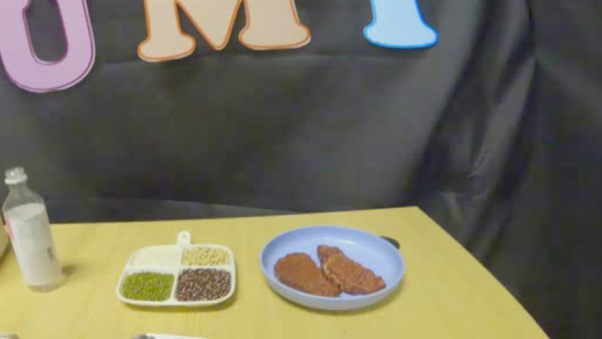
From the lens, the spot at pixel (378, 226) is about 67.1 cm away.
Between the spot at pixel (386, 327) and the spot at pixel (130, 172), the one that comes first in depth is the spot at pixel (386, 327).
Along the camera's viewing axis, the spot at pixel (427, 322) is 41.2 cm out.
